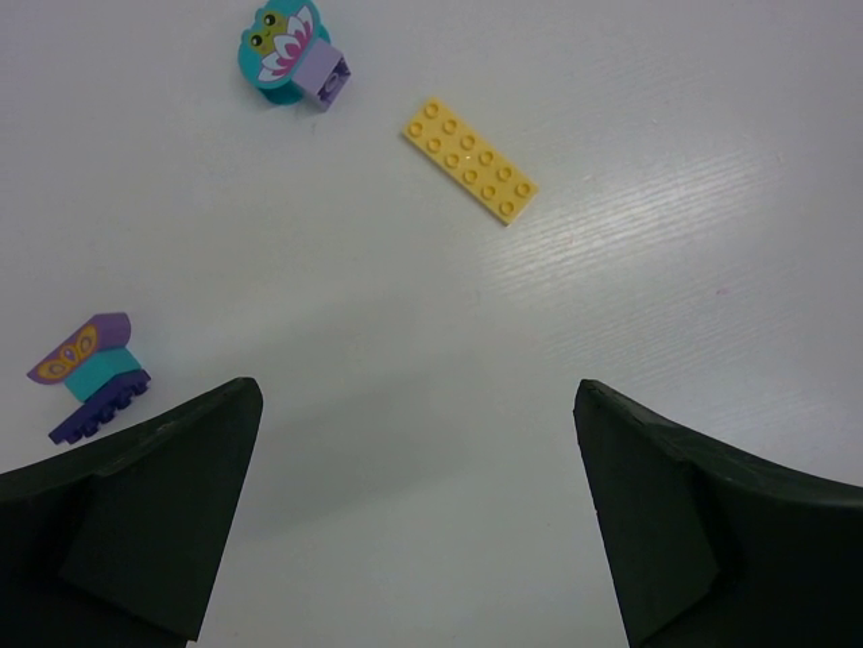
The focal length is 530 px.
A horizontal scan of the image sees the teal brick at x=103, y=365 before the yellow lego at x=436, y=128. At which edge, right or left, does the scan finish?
Right.

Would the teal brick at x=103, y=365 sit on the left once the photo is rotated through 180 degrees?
No.

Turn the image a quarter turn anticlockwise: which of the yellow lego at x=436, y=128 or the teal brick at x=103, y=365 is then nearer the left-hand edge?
The yellow lego.

